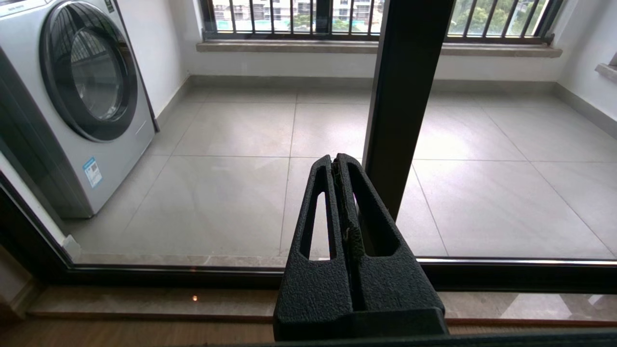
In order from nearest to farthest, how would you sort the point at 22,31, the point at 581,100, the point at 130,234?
the point at 22,31 < the point at 130,234 < the point at 581,100

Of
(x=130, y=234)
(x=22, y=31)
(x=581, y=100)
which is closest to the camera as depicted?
(x=22, y=31)

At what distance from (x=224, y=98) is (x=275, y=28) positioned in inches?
22.26

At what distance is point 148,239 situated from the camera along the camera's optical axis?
3.649 ft

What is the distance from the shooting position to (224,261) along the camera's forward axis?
1.032 meters

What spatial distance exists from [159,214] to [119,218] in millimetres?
143

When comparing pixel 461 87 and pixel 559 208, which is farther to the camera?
pixel 461 87

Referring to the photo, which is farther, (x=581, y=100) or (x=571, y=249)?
(x=581, y=100)

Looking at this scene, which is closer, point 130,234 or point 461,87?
point 130,234

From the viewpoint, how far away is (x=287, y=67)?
2015 millimetres

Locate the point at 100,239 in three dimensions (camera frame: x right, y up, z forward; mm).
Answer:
(-747, -239, 1104)

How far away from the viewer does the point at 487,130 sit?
169.4 centimetres

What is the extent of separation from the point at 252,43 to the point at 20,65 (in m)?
1.304

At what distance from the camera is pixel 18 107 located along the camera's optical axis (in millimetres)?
866

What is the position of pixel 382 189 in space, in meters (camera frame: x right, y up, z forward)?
(0.164, -0.039, 0.708)

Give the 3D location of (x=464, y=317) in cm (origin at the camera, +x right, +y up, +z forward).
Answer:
(46.2, -43.5, 92.5)

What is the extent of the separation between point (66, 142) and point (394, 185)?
39.51 inches

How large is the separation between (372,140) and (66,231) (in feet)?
3.290

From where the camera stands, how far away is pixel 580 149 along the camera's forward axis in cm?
151.9

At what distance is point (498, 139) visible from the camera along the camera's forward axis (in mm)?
1624

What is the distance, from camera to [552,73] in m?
2.032

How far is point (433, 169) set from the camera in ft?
4.863

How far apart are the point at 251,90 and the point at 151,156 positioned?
2.521ft
